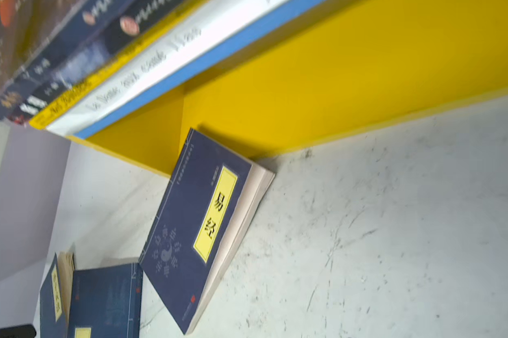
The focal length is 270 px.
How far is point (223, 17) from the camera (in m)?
0.131
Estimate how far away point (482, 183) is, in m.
0.178
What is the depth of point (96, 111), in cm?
21.3
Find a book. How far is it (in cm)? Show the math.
Pixel: (217, 186)
Endpoints: (159, 296), (233, 151)
Span in the image = √((233 - 159)² + (296 - 151)²) = 163 px
Actual span ≈ 18.6 cm
Distance from the camera = focal length × actual span / span in the image = 270 × 18.6 / 163 = 30.8 cm
